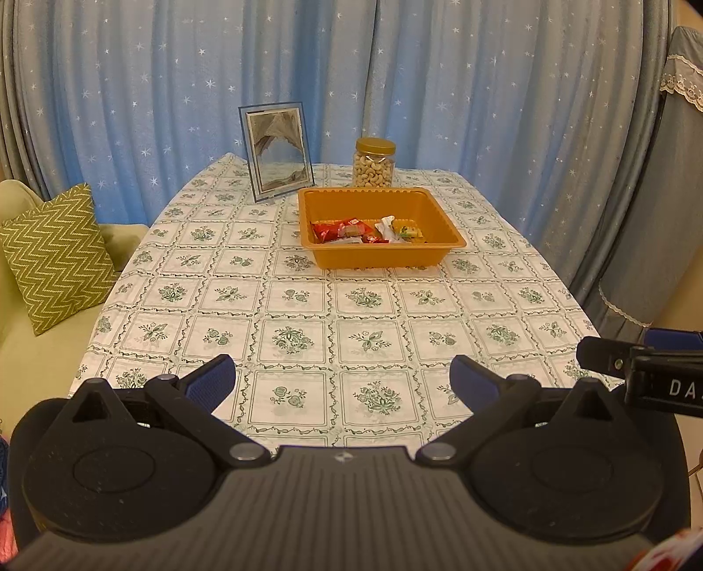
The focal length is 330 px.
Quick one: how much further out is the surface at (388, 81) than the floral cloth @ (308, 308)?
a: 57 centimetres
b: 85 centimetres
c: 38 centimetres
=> c
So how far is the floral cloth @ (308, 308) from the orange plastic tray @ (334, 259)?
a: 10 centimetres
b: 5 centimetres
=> a
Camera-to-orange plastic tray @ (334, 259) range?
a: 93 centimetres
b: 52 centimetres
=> b
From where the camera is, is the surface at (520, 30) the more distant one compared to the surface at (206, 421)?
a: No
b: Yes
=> b
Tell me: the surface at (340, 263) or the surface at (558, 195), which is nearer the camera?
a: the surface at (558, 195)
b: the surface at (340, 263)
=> b
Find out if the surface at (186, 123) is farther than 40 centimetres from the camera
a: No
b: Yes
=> b
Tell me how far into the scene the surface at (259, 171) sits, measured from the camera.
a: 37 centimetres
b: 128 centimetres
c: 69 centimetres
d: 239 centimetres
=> c
